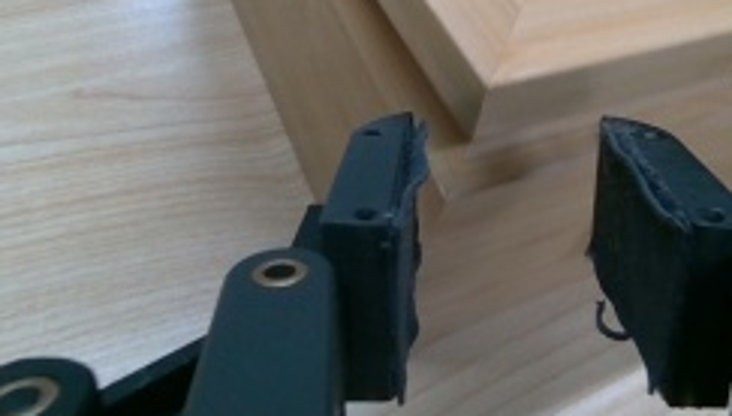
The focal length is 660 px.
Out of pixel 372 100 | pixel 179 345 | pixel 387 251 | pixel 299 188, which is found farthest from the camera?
pixel 299 188

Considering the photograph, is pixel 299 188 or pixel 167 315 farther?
pixel 299 188

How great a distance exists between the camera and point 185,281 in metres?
0.176

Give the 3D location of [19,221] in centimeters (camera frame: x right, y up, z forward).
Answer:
(-8.8, -0.3, 18.0)

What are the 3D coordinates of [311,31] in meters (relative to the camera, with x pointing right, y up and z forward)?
(-0.013, 0.042, 0.157)

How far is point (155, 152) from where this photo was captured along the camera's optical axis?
0.641 ft

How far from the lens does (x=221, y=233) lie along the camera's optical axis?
0.184 metres

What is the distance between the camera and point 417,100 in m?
0.101

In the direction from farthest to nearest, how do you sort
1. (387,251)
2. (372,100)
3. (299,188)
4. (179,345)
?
(299,188) > (179,345) > (372,100) > (387,251)

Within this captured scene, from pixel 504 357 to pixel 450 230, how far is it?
0.257 ft

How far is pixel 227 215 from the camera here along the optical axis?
0.613ft

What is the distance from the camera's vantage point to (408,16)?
9.3 centimetres

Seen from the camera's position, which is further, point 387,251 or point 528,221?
point 528,221

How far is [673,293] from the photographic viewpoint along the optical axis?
0.073m

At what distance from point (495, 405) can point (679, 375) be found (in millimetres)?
95

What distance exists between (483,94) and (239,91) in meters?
0.142

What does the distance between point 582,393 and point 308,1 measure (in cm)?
12.1

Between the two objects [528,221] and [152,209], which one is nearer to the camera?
[528,221]

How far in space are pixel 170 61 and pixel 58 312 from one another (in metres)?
0.086

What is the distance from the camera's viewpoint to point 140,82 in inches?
8.20

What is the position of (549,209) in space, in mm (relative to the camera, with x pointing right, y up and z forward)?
(36, 0, 125)

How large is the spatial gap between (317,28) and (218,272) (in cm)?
7.0

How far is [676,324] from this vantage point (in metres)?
0.074
